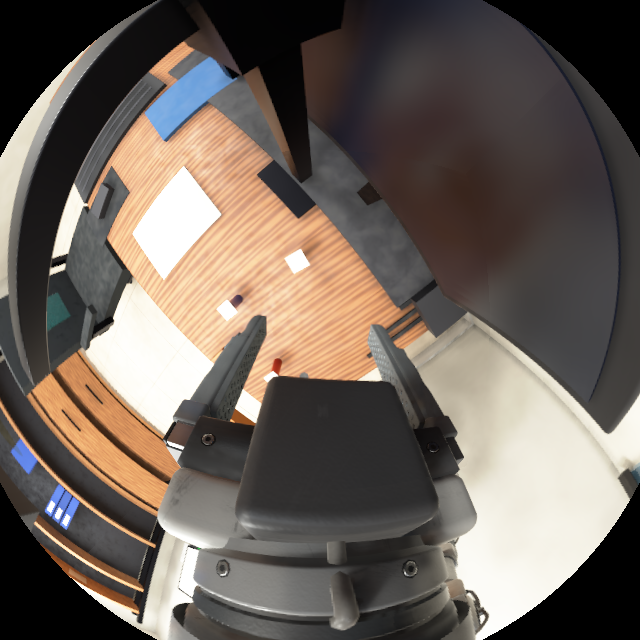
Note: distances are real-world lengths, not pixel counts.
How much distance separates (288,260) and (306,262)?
0.03 meters

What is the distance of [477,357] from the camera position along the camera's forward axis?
105.8cm

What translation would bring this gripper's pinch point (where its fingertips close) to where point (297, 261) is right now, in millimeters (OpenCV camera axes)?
(-40, -116, 221)

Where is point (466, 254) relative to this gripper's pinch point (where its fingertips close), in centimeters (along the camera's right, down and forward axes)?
(14.9, -7.3, 0.8)

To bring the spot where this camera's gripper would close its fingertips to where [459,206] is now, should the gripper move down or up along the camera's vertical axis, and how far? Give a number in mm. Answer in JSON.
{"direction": "up", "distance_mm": 100}

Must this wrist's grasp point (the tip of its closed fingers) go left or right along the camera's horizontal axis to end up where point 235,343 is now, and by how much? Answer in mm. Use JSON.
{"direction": "left", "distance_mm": 48}

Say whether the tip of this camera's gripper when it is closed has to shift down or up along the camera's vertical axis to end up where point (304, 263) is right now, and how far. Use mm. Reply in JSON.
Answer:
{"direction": "up", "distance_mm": 112}

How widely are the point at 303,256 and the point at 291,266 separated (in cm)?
2.9

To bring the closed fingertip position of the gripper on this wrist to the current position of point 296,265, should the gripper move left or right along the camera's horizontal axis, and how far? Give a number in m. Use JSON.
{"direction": "left", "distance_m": 0.042}

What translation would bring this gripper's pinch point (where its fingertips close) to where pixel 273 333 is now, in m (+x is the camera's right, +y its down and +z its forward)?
(-0.116, 0.027, 0.366)

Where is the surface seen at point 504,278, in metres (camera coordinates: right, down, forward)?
(0.158, -0.036, 0.136)

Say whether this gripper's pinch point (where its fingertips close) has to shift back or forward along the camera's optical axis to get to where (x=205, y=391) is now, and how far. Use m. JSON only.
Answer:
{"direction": "back", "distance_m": 0.089}

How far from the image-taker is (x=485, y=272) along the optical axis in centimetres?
16.2

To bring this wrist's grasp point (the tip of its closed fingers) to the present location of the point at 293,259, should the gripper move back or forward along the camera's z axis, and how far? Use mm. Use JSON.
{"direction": "forward", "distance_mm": 220}

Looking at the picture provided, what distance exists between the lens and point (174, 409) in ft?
5.56

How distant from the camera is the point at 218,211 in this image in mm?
406

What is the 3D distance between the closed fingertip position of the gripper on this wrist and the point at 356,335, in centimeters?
38.4

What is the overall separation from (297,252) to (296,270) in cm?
3.4

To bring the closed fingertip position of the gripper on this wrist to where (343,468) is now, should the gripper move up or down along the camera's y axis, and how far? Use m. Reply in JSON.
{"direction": "down", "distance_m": 0.016}

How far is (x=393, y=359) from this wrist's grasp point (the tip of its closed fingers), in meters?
0.07
